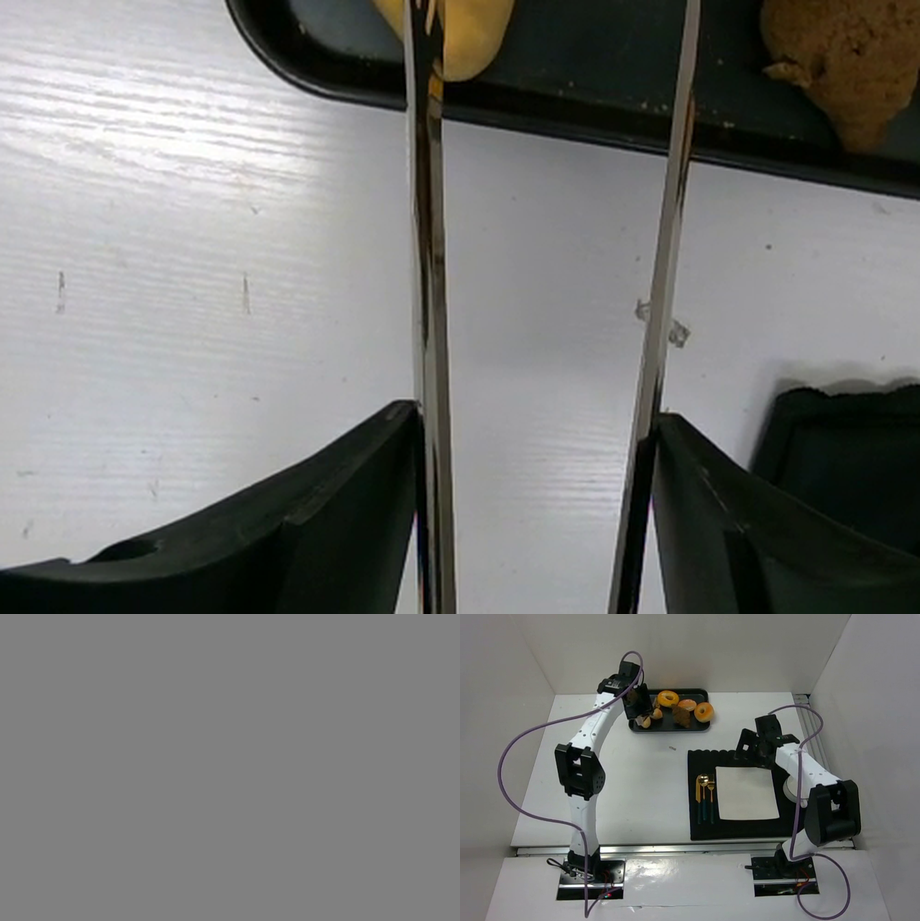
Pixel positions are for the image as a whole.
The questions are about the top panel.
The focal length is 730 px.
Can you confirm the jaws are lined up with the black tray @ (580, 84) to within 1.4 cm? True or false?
False
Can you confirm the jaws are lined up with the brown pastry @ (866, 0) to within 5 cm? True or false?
False
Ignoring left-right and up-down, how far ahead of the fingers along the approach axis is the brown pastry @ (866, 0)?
16.5 cm
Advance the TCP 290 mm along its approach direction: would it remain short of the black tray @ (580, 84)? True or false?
False
